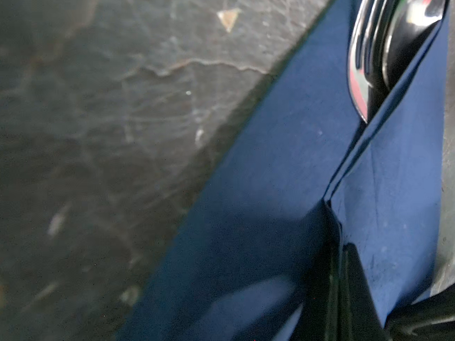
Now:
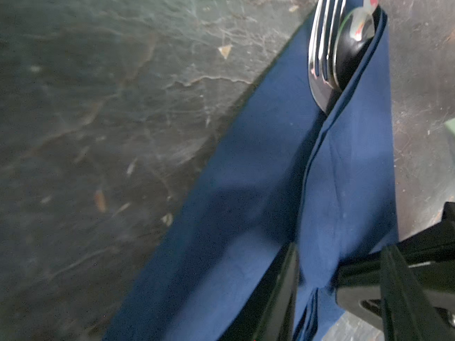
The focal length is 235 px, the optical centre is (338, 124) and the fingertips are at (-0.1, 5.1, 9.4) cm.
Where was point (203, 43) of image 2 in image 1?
[191, 1]
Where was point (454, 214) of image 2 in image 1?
out of view
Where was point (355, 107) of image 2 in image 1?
[408, 110]
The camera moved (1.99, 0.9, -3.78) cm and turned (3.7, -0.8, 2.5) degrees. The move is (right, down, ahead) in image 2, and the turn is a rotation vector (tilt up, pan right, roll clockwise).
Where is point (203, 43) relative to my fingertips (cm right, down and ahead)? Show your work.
In image 1: (191, 1)
Lens distortion: small
Corrected for the turn = (191, 1) rotated by (-3.7, 0.8, -2.5) degrees = (195, 27)
Disparity in y = 27 - 43 = -16 px
Pixels from centre = 27 - 124 = -97 px
Depth = (focal length · move down - pixels from centre · move ahead) / disparity = (235 · 0.9 - (-97) · (-3.78)) / (-16) = (211.5 - 366.66) / (-16) = -155.16 / (-16) = 9.7 cm
Right of the camera ≈ -5.6 cm
Down from the camera ≈ -3.1 cm
From the fingertips = (right, down, depth) - fingertips = (-5.6, -3.1, 9.7) - (-0.1, 5.1, 9.4) = (-5.5, -8.2, 0.3) cm
Would closing now pinch that exact spot? no
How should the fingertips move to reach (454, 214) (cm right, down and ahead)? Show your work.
In image 1: out of view, so can't triangulate
Depth ≈ 15.6 cm
Right of the camera ≈ 7.7 cm
Down from the camera ≈ 5.6 cm
From the fingertips = (right, down, depth) - fingertips = (7.7, 5.6, 15.6) - (-0.1, 5.1, 9.4) = (7.8, 0.5, 6.2) cm
Would closing now pinch that exact spot? no
